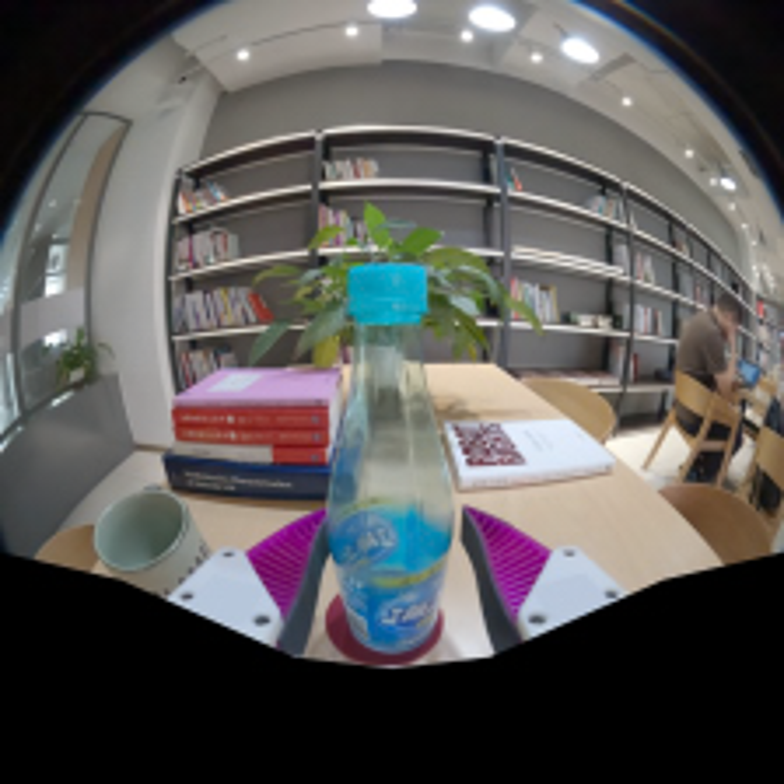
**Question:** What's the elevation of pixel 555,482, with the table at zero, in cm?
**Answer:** 0.0cm

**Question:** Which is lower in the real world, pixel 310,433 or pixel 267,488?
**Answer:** pixel 267,488

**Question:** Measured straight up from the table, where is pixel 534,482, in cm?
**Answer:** 0.0cm

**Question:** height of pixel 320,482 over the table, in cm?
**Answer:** 3.3cm

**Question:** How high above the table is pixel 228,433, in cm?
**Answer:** 8.3cm

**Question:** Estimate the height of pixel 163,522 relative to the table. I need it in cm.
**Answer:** 6.4cm

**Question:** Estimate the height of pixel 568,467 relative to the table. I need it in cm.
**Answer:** 1.7cm

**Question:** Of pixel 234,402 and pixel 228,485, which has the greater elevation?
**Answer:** pixel 234,402

